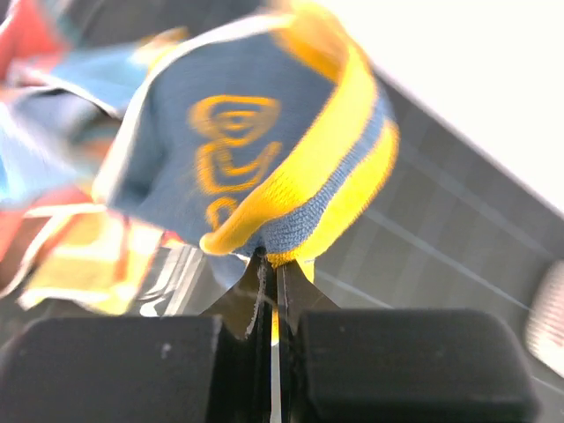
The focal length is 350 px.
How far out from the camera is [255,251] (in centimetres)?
13.1

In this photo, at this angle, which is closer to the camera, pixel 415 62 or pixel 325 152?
pixel 325 152

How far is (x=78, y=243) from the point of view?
0.326m

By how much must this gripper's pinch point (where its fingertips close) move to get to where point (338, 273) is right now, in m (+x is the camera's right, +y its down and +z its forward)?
(0.081, 0.065, 0.330)

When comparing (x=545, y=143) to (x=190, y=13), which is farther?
(x=545, y=143)

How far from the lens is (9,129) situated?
0.746ft

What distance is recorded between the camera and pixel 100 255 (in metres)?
0.336

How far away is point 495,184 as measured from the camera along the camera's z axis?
0.579 metres

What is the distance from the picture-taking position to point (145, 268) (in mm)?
371

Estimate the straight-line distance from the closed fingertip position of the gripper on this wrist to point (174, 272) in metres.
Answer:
0.278

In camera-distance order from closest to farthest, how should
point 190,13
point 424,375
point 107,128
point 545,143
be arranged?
point 424,375 → point 107,128 → point 190,13 → point 545,143

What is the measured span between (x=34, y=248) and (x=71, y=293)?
0.175ft

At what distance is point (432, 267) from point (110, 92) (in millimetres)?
494

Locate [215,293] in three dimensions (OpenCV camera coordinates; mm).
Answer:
(-81, 97, 418)

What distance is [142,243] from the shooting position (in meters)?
0.353

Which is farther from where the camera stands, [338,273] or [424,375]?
[338,273]

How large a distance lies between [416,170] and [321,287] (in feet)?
0.745

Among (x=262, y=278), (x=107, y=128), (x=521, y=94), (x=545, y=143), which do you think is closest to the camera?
(x=262, y=278)

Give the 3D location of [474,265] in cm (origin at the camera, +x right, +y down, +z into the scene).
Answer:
(31.9, 8.7, 57.2)

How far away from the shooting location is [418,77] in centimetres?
50.4

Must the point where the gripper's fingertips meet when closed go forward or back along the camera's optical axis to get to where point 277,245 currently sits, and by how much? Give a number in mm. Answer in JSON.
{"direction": "back", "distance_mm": 28}

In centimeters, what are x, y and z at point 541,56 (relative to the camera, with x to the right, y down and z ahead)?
(29.2, -17.7, 38.6)

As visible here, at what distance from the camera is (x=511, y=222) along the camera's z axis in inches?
23.54

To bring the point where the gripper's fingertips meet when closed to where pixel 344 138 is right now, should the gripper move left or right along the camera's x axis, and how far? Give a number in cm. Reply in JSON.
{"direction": "right", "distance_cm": 2.5}

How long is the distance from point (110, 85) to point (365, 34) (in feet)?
1.176

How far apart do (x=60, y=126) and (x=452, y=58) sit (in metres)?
0.450

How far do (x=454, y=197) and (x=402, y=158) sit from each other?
0.119 metres
